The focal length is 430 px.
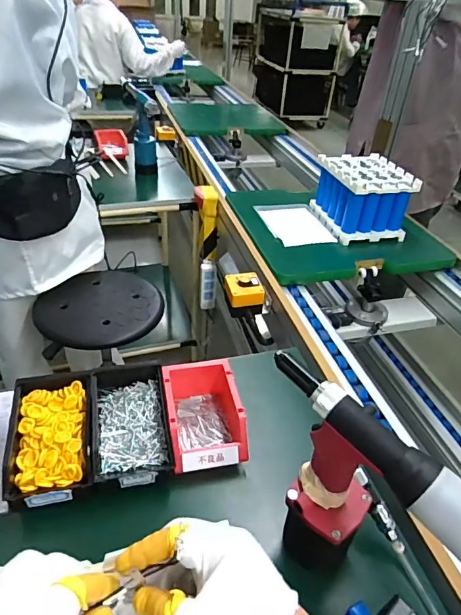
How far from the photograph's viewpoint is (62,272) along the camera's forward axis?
1104 mm

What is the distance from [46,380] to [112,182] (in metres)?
1.035

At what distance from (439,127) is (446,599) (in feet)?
4.517

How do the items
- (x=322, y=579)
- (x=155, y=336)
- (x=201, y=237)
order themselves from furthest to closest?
1. (x=155, y=336)
2. (x=201, y=237)
3. (x=322, y=579)

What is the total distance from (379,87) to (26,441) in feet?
5.284

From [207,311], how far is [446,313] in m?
0.787

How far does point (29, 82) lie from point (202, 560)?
0.937m

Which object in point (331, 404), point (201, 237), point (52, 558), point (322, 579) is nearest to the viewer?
point (52, 558)

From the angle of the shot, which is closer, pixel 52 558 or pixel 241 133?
pixel 52 558

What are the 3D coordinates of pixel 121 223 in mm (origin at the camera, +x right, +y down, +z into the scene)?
(-600, -463, 2356)

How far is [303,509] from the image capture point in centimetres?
46.9

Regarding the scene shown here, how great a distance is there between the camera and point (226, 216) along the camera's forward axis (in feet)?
4.215

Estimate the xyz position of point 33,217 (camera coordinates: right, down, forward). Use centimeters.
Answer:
(-43.8, -19.9, 95.5)

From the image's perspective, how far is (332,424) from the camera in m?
0.414

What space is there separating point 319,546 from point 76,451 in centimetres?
33.1

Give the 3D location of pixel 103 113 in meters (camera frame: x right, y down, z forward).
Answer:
(-0.706, -1.078, 2.387)

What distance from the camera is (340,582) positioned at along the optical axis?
0.512m

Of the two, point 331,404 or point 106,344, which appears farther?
point 106,344

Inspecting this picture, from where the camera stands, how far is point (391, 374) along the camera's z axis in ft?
4.210

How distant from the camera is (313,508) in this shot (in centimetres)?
47.5

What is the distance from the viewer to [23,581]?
0.292 meters

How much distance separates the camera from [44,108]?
37.48 inches

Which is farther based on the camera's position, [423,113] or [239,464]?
[423,113]
